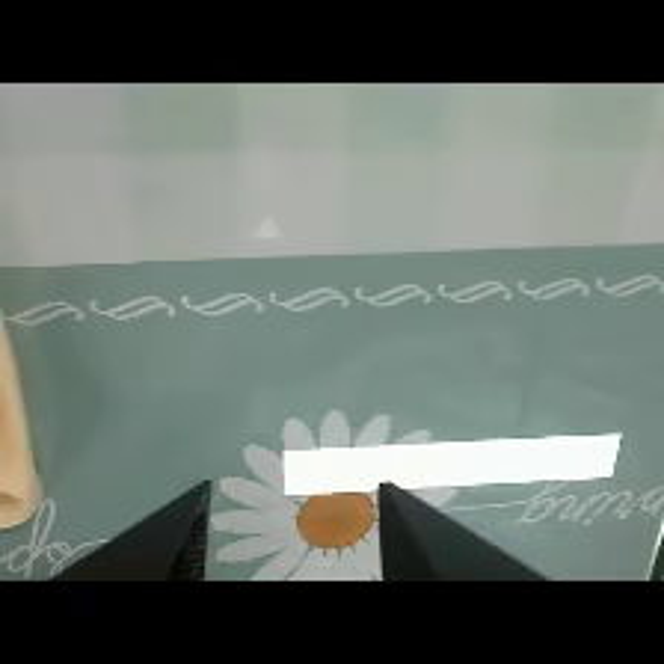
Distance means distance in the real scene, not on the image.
| the spot at pixel (x=164, y=188)–the spot at pixel (x=327, y=475) distance | 150 millimetres |
| est. distance the spot at pixel (x=40, y=333) to the spot at pixel (x=179, y=173) | 86 millimetres |
| est. distance the spot at pixel (x=143, y=333) to the spot at pixel (x=496, y=434) | 169 millimetres |
